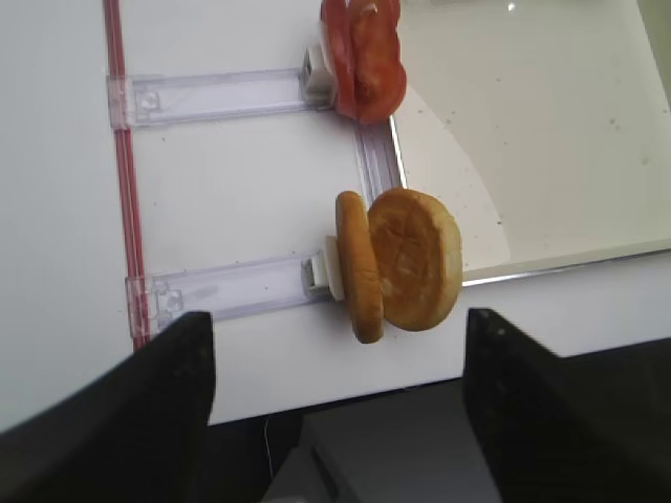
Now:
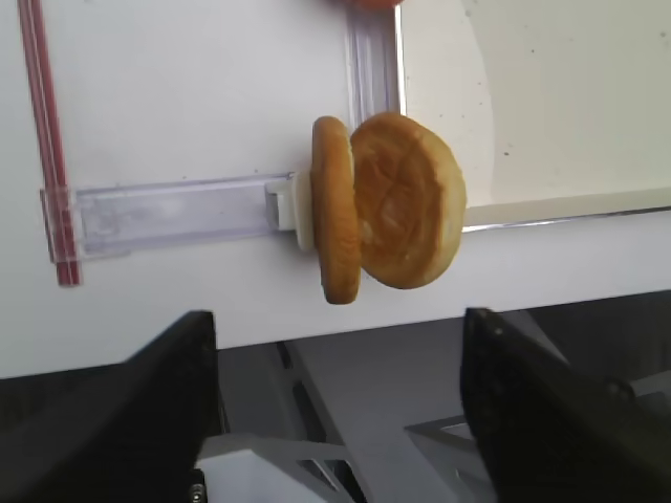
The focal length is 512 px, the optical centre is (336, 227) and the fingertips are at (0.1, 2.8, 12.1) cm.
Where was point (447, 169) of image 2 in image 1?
[441, 215]
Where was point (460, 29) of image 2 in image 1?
[443, 136]
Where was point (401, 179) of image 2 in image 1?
[408, 234]
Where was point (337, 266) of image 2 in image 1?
[362, 294]
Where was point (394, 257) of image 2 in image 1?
[411, 300]
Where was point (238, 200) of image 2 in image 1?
[280, 276]
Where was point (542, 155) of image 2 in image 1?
[530, 222]
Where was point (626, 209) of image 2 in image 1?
[616, 256]
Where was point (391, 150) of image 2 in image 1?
[398, 213]
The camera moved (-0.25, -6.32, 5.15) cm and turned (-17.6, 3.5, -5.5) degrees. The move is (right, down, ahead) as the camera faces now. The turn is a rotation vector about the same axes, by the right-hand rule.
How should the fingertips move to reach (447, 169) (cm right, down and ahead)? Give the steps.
Same point in image 1: (441, 215)
Lens distortion: small
Corrected for the turn = (441, 215) rotated by (17.6, -3.5, 5.5) degrees = (422, 62)
Shift in y = 62 - 169 = -107 px
Pixels from centre = 62 - 227 = -165 px
Depth = (focal length * move down - pixels from centre * move ahead) / shift = (512 * (-6.32) - (-165) * 5.15) / (-107) = (-3235.84 - (-849.75)) / (-107) = -2386.09 / (-107) = 22.3 cm
Right of the camera = (x - centre x) * depth / focal length = (447 - 336) * 22.3 / 512 = 4.8 cm
Down from the camera = (y - centre y) * depth / focal length = (169 - 227) * 22.3 / 512 = -2.5 cm
From the fingertips = (right, down, depth) - fingertips = (4.8, -2.5, 22.3) - (0.1, 2.8, 12.1) = (4.7, -5.3, 10.2) cm
If I closed now, would that point be between the fingertips? no
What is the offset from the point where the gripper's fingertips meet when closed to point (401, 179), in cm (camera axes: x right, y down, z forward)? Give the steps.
Same point in image 1: (408, 234)
Lens distortion: small
Corrected for the turn = (408, 234) rotated by (17.6, -3.5, 5.5) degrees = (385, 79)
Shift in y = 79 - 179 = -100 px
Pixels from centre = 79 - 227 = -148 px
Depth = (focal length * move down - pixels from centre * move ahead) / shift = (512 * (-6.32) - (-148) * 5.15) / (-100) = (-3235.84 - (-762.2)) / (-100) = -2473.64 / (-100) = 24.7 cm
Right of the camera = (x - centre x) * depth / focal length = (401 - 336) * 24.7 / 512 = 3.1 cm
Down from the camera = (y - centre y) * depth / focal length = (179 - 227) * 24.7 / 512 = -2.3 cm
From the fingertips = (right, down, depth) - fingertips = (3.1, -2.3, 24.7) - (0.1, 2.8, 12.1) = (3.0, -5.1, 12.6) cm
If I closed now, would that point be between the fingertips? no
